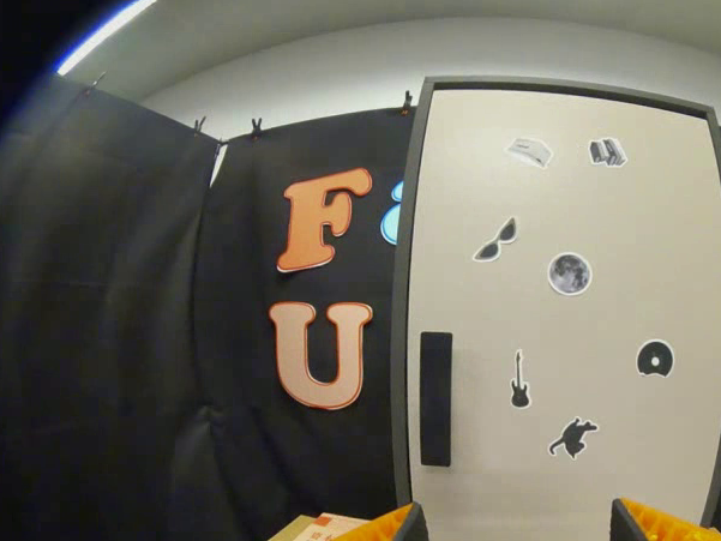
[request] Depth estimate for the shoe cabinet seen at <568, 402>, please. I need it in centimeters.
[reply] 30.3 cm
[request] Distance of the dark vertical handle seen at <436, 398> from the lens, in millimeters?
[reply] 312 mm
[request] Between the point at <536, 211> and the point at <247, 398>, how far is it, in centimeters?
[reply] 93.1 cm
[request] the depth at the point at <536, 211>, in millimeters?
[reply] 352 mm
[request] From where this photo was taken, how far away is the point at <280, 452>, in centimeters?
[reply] 94.8 cm
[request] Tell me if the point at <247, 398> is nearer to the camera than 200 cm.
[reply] yes
